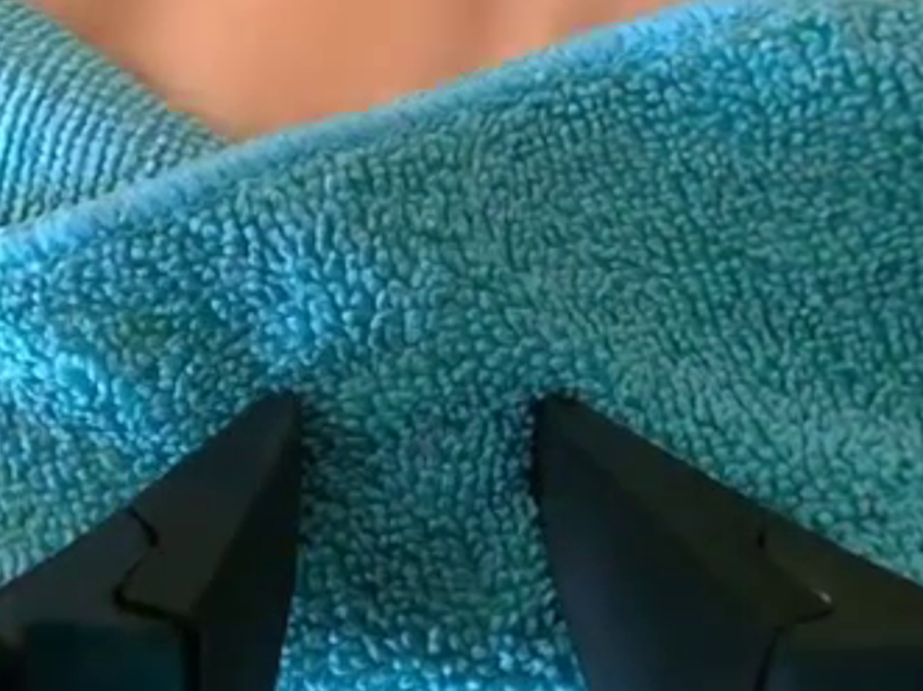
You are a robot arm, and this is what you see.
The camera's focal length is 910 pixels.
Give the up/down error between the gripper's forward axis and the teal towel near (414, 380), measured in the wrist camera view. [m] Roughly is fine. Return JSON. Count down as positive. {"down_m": -0.01}
